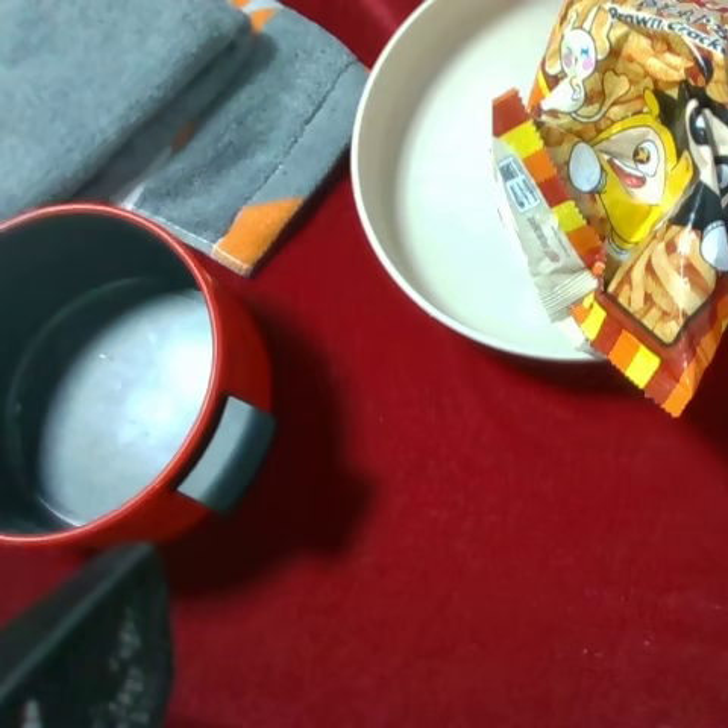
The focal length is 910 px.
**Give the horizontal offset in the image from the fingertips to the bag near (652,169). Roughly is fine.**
Right by 7 centimeters.

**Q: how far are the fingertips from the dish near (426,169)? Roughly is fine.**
36 centimeters.

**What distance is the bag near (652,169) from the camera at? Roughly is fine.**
40 centimeters.

